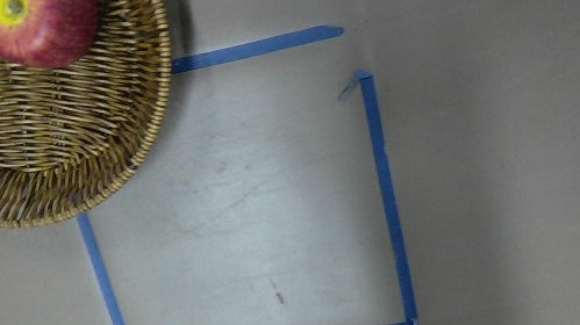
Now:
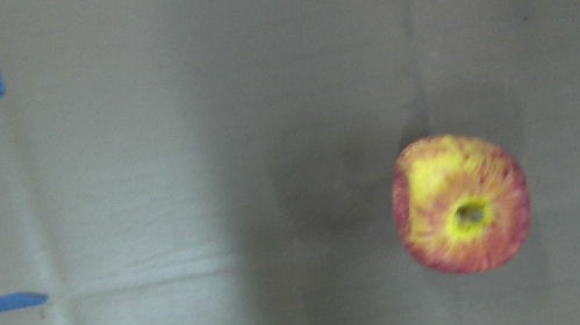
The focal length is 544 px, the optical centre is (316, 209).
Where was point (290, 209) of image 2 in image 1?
out of view
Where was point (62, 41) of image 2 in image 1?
out of view
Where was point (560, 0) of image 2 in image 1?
out of view
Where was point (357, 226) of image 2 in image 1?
out of view
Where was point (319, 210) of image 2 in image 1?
out of view
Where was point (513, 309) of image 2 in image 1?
out of view
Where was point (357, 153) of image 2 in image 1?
out of view
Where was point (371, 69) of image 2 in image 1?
out of view
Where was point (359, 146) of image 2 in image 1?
out of view
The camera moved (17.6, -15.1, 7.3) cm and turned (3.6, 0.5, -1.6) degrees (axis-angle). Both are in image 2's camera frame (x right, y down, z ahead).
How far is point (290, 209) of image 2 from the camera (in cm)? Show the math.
Same point in image 1: out of view, so can't triangulate
Estimated depth ≈ 30.1 cm
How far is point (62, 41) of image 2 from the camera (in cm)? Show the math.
Same point in image 1: out of view, so can't triangulate
Estimated depth ≈ 28.1 cm
